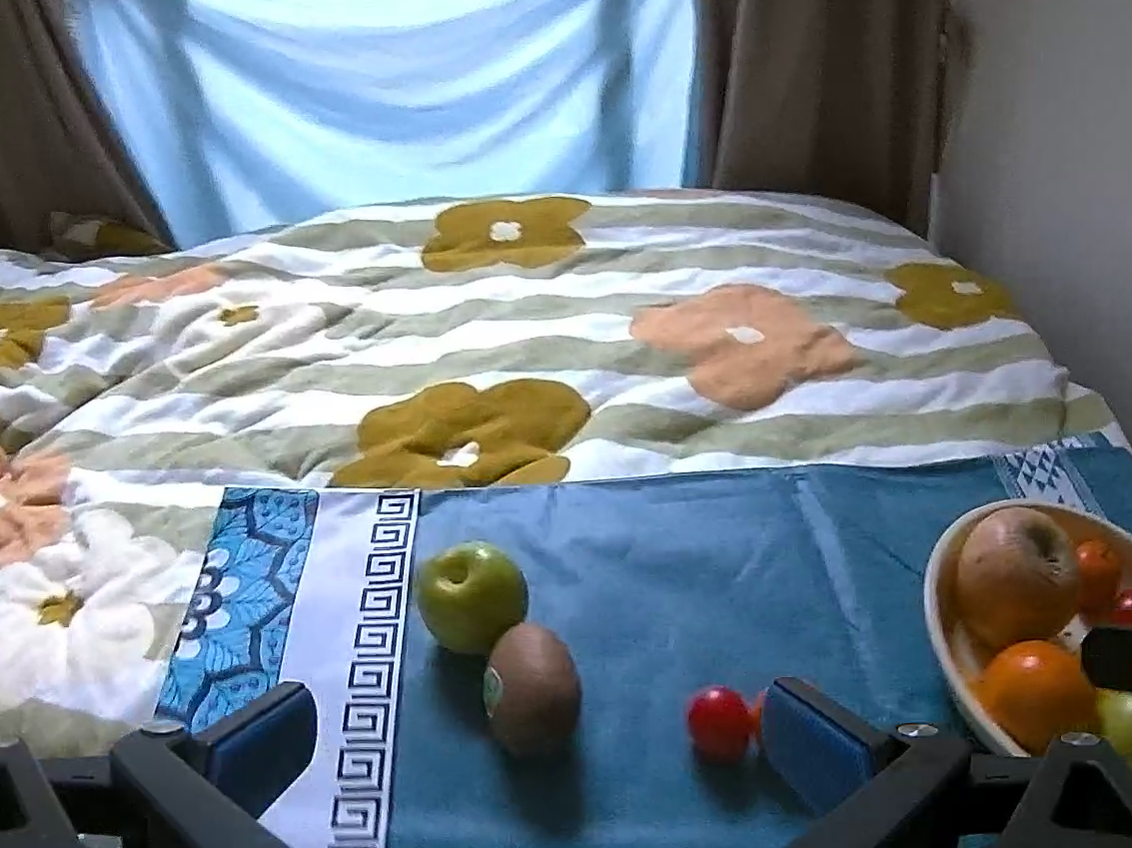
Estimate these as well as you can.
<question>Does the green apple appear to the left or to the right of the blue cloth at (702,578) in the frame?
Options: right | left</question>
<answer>left</answer>
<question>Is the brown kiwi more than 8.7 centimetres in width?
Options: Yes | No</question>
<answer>No</answer>
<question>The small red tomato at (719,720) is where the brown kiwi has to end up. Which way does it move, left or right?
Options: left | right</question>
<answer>right</answer>
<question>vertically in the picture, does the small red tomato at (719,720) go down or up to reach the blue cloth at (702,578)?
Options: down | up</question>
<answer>up</answer>
